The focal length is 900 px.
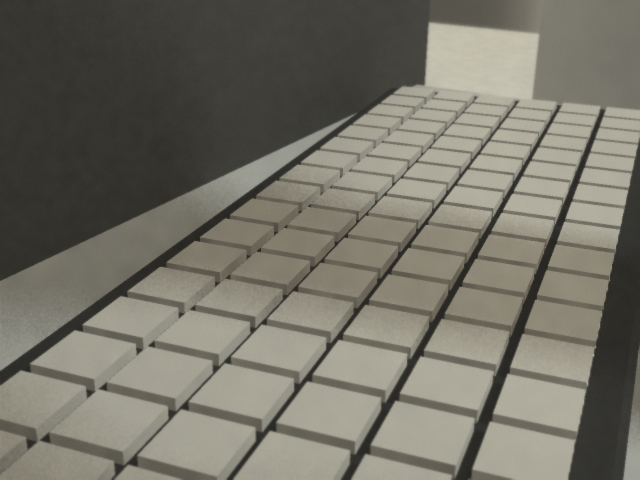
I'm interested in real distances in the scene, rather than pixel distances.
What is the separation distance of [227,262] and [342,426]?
0.08 m

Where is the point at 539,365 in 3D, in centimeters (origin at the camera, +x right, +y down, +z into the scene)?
(4.7, 2.7, 19.4)

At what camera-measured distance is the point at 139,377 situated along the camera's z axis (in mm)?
187

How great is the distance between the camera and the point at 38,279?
0.27 m

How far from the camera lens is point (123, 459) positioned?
0.16 metres

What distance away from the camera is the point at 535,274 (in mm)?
244

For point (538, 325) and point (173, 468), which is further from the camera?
point (538, 325)

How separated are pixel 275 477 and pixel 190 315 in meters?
0.06

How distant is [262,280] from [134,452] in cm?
7.3

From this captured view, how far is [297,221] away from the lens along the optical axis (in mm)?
269

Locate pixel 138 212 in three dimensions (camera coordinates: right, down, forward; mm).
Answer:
(-64, -10, 317)

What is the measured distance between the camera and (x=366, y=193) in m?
0.30

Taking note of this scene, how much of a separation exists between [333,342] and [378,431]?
40 mm

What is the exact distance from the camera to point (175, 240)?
29.8 cm

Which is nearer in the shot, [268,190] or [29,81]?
[29,81]

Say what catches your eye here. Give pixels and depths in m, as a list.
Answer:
- keyboard (369, 314): 0.214 m

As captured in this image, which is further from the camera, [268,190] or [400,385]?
[268,190]

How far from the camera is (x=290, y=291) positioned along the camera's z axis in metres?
0.23
